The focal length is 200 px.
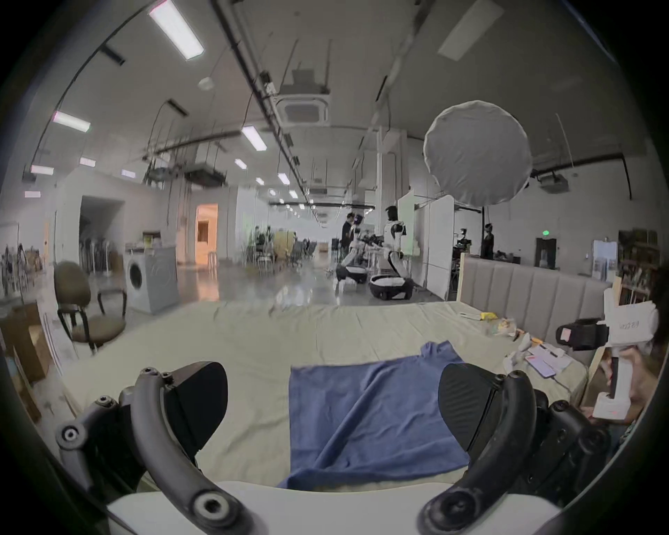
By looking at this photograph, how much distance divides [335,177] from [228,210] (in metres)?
4.458

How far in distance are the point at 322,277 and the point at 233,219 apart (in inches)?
162.13

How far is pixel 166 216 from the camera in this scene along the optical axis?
5.361 metres

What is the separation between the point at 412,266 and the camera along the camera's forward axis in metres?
4.588

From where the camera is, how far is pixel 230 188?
6339mm

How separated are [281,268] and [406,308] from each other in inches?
213.97

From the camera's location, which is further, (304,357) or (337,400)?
(304,357)

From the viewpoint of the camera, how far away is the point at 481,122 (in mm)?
821

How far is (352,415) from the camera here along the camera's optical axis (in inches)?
15.28

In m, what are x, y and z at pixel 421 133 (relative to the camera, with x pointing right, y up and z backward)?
(3.040, 4.742, -5.523)

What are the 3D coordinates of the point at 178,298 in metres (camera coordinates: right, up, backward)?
(-2.229, -0.426, -2.241)

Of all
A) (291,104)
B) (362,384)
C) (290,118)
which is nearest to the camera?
(362,384)

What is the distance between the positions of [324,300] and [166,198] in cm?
710.3

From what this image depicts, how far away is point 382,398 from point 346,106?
6707mm

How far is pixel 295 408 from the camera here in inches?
16.11

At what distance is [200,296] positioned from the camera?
2.893 m

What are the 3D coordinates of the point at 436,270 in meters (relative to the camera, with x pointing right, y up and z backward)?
(1.837, -0.043, -3.305)

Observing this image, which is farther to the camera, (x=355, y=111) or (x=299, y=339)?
(x=355, y=111)

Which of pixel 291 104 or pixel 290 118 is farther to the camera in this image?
pixel 290 118

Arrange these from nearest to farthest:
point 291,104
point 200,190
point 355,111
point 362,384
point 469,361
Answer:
point 362,384, point 469,361, point 291,104, point 355,111, point 200,190

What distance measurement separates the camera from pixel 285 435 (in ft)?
1.054

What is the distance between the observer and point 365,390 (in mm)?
475

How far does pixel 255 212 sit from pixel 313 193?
2424 mm
